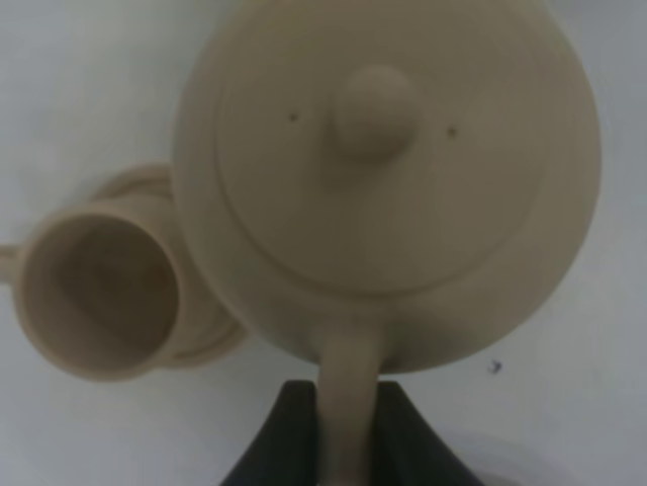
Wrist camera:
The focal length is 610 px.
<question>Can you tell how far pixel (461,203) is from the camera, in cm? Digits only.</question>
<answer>10.5</answer>
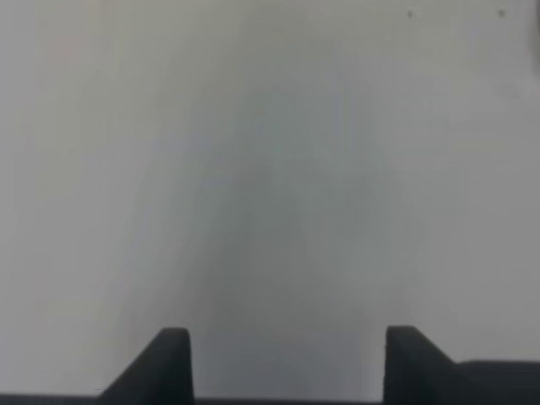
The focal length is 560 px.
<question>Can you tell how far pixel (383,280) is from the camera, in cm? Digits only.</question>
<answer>34.8</answer>
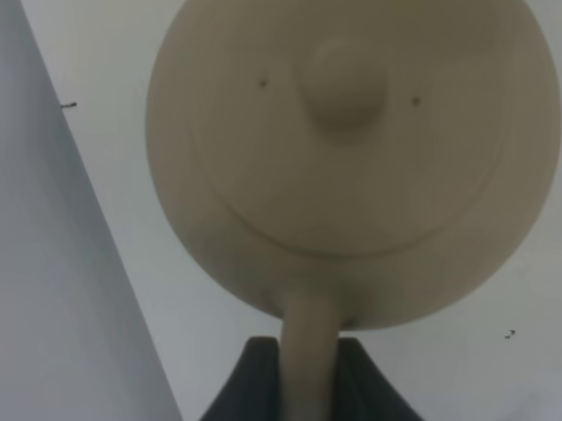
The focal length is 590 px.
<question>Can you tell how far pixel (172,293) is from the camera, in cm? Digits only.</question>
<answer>31.6</answer>
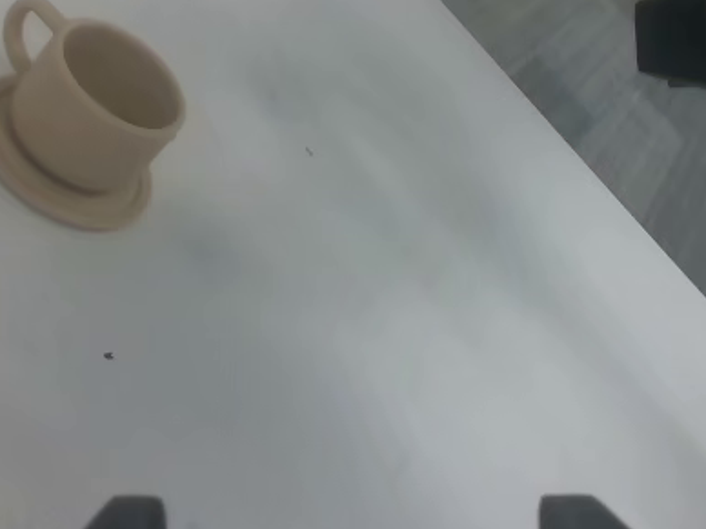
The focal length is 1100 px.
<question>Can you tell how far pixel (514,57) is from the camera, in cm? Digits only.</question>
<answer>229.5</answer>
